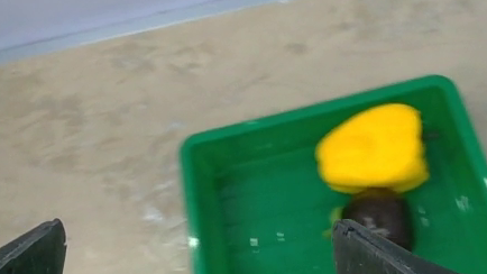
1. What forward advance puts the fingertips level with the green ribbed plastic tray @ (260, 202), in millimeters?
Around 209mm to go.
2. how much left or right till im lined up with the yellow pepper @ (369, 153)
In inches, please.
Maybe 5.4in right.
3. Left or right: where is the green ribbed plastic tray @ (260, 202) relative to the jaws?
For the green ribbed plastic tray @ (260, 202), it's right.
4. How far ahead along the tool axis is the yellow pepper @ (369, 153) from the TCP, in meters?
Estimated 0.194m.
